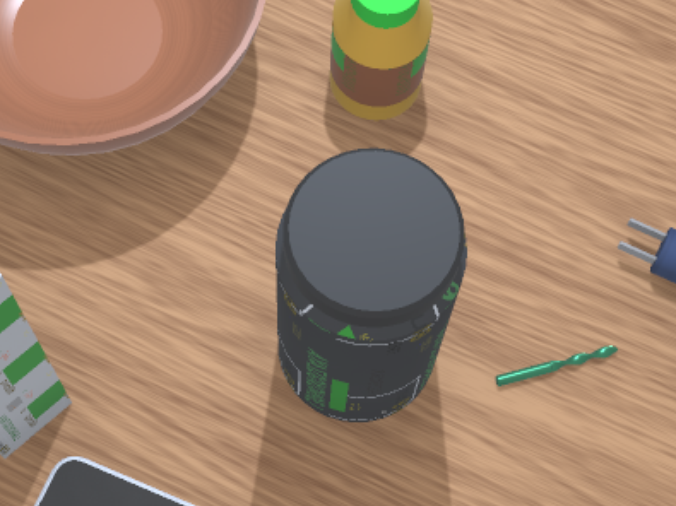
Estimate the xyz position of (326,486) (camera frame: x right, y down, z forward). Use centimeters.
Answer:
(-0.5, 10.2, 66.1)

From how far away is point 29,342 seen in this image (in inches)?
22.62

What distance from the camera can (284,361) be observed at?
64.7 cm

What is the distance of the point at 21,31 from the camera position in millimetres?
727

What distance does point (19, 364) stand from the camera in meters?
0.585

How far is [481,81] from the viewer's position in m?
0.730

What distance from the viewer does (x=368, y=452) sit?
2.186ft

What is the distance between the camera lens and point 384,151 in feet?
1.802

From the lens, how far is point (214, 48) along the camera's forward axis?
0.708 metres

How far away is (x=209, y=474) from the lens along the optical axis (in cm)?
66.1
